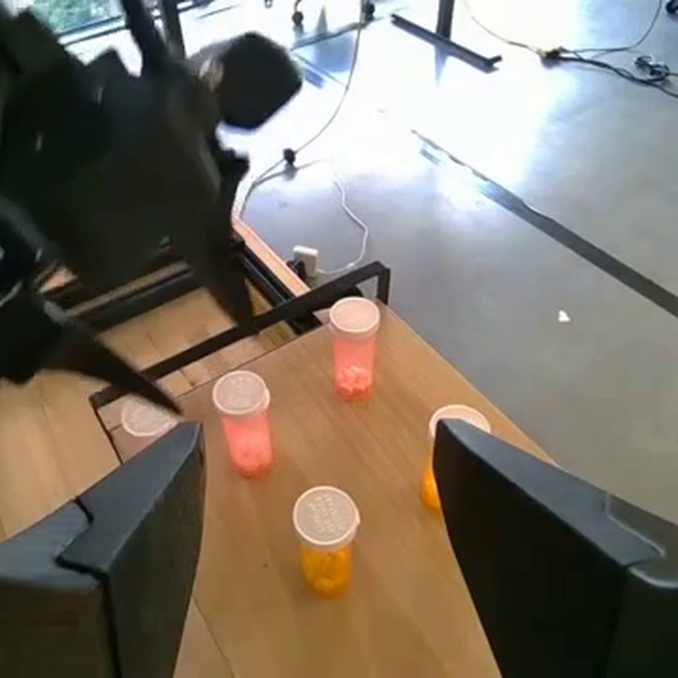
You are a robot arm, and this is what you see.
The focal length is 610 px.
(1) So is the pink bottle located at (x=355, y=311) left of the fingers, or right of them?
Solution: It's right for the pink bottle located at (x=355, y=311).
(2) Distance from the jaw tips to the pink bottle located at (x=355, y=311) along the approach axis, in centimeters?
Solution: Approximately 21.5 centimeters.
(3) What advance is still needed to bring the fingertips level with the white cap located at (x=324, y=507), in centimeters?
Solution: About 11.6 centimeters.
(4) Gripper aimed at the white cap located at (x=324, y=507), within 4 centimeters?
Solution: no
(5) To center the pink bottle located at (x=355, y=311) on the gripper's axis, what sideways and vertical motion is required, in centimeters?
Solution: It's 3.3 centimeters to the right and 4.5 centimeters down in the gripper's frame.
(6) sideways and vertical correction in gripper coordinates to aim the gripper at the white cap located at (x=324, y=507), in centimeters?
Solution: In the gripper's frame, pointing the fingers straight at the white cap located at (x=324, y=507) calls for a shift of 1.1 centimeters to the right and 9.7 centimeters down.
